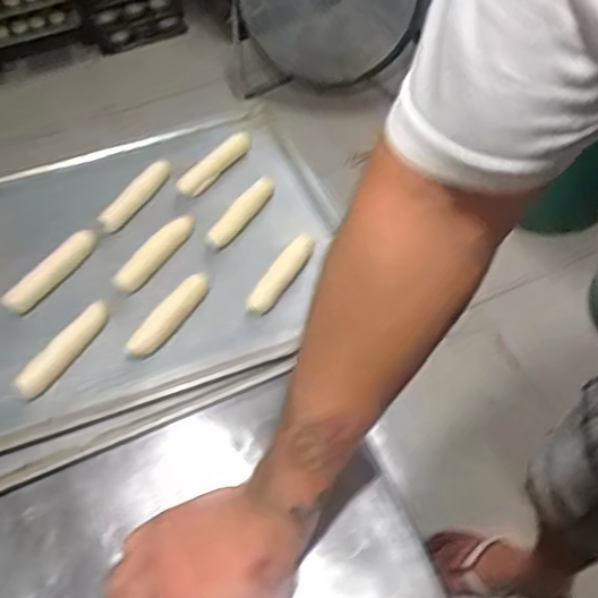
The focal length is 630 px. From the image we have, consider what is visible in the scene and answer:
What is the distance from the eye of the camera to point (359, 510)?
476mm

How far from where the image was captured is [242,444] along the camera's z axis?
0.517 meters

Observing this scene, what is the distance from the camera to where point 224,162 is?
67.7 centimetres

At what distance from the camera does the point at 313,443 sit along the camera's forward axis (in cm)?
39.1

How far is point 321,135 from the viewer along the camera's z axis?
187.3cm

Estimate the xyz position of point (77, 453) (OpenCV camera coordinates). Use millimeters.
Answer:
(-174, 121, 499)

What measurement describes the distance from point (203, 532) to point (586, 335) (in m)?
1.210

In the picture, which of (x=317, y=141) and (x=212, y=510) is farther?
(x=317, y=141)

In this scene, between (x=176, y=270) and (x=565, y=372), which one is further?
(x=565, y=372)

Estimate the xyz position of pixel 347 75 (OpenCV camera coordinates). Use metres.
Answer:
(0.149, -0.692, 1.962)

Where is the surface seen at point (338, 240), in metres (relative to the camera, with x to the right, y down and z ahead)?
(0.022, -0.033, 0.355)

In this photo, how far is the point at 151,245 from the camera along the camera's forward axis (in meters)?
0.601

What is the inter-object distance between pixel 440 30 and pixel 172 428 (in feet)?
1.198

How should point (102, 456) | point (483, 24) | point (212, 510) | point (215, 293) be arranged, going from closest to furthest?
point (483, 24) → point (212, 510) → point (102, 456) → point (215, 293)

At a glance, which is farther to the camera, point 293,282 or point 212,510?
point 293,282

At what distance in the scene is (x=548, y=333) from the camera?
4.587 ft

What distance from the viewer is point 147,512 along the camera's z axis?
19.14 inches

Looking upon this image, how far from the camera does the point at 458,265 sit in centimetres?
34.1

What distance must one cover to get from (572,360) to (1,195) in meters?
1.225

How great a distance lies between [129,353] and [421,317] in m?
0.279

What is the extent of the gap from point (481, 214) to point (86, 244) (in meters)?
0.396

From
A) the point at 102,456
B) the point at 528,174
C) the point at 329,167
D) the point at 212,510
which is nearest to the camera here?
the point at 528,174

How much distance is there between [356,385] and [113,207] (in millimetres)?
369
